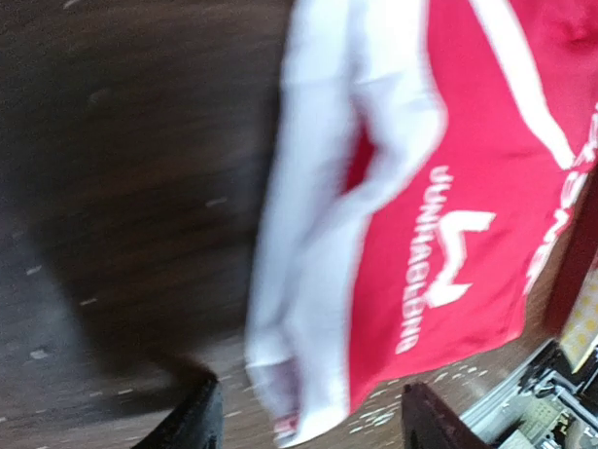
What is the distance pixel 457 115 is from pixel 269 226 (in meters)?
0.065

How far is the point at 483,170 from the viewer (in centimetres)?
10.4

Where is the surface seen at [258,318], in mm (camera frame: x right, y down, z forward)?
(-11, 26, 88)

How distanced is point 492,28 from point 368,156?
0.064 metres

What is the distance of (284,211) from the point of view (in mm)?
77

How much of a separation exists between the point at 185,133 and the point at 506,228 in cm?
13.1

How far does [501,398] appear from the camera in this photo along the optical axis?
311mm

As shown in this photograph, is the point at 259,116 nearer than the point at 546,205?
Yes

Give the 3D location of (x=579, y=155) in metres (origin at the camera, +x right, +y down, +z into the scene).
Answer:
(0.163, -0.042, 0.140)

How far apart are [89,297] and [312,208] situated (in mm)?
59

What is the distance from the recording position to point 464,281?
0.122 metres

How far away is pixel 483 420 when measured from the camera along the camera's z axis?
306 mm

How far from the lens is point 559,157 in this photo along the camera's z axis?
0.129 m

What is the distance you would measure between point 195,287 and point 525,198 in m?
0.141

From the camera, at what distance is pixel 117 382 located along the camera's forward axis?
0.255 ft

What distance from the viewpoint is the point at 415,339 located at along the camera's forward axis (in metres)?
0.118

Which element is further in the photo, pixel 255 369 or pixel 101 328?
pixel 255 369

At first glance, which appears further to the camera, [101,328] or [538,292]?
[538,292]

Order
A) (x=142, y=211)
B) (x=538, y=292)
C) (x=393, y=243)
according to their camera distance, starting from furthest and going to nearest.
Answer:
(x=538, y=292) > (x=393, y=243) > (x=142, y=211)

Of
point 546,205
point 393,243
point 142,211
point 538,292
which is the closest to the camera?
point 142,211

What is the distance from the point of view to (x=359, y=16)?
0.208 ft

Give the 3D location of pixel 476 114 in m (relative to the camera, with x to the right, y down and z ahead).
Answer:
(0.057, -0.036, 0.091)

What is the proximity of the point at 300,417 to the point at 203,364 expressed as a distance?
0.034 meters
